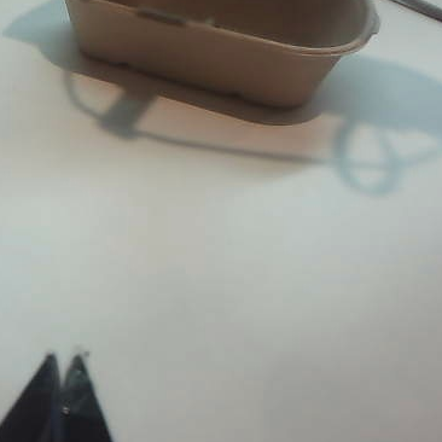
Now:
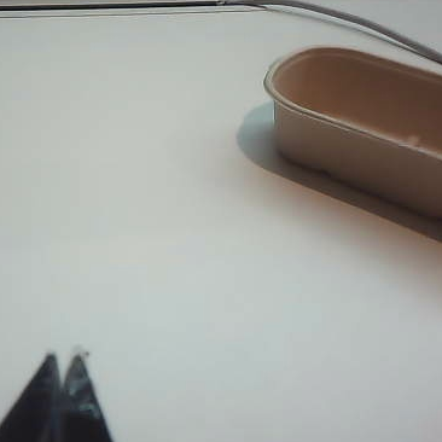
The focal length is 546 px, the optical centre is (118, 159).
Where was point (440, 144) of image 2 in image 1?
[235, 21]
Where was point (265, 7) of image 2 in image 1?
out of view
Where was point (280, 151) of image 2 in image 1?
[81, 49]
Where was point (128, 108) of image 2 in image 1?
out of view
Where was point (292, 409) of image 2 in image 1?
[87, 304]
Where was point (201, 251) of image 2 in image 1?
out of view
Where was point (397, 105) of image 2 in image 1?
out of view
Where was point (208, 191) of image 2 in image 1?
[5, 101]
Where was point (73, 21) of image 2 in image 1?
out of view
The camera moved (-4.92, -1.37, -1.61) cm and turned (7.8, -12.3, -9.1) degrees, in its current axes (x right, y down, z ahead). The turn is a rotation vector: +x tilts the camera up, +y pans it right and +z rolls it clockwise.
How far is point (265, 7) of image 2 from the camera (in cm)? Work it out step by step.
Match in image 1: out of view, so can't triangulate
Depth ≈ 59.9 cm
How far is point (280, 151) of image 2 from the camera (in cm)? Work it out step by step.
Match in image 1: (81, 49)
Lens distortion: small
With the camera's turn undone = (81, 49) rotated by (-7.8, 12.3, 9.1) degrees = (210, 129)
Parallax in x = 210 − 280 = -70 px
Pixels from centre = 210 − 118 = 92 px
Depth = (focal length × move right − pixels from centre × move ahead) / parallax = (546 × (-4.92) − 92 × (-1.61)) / (-70) = (-2686.32 − (-148.12)) / (-70) = -2538.2 / (-70) = 36.3 cm
